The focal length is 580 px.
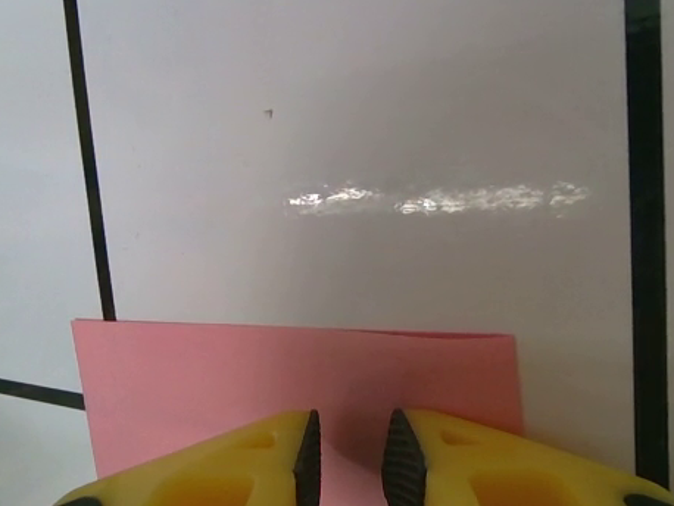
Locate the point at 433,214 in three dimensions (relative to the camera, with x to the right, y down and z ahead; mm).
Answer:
(14, -6, 84)

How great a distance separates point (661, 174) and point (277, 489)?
59 millimetres

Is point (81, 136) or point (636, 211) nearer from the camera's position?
point (636, 211)

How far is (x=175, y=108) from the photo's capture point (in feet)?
0.340

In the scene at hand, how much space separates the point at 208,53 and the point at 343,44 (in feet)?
0.086

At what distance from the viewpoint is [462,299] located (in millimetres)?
84

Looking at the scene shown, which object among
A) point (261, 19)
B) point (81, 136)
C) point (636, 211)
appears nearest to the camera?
point (636, 211)

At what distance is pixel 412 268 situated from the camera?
0.087 m

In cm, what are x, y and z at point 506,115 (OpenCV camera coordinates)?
(2.3, -1.8, 7.7)

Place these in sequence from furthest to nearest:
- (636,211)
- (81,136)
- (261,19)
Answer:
(81,136) → (261,19) → (636,211)

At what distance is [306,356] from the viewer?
10.0 cm

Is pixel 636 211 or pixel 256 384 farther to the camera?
pixel 256 384

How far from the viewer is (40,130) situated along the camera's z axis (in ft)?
0.401

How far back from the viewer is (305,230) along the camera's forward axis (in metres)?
0.095

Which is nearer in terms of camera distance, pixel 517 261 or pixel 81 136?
pixel 517 261

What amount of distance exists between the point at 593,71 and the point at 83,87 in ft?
0.307

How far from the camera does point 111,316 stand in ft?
0.399

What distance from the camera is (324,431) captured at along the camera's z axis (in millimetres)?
101

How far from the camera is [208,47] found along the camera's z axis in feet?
0.321

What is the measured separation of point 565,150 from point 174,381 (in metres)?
0.084

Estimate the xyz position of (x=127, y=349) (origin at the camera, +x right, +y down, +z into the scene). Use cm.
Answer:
(-4.3, 2.0, 12.1)

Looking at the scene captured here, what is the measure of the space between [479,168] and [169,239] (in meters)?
0.060

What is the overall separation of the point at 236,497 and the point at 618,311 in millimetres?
53
